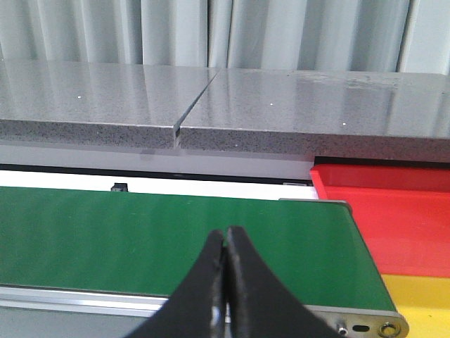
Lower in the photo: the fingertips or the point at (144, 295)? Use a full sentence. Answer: In the photo, the point at (144, 295) appears lower than the fingertips.
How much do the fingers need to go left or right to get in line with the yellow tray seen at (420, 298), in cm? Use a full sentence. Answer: The TCP must translate sideways to align with the yellow tray seen at (420, 298), by 18.7 centimeters to the right.
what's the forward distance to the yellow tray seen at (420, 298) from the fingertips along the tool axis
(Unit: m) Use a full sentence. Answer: The yellow tray seen at (420, 298) lies ahead of the gripper tips, along the gripper axis, by 0.172 meters.
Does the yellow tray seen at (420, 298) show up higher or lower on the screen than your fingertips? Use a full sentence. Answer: In the picture, the yellow tray seen at (420, 298) appears lower than the fingertips.
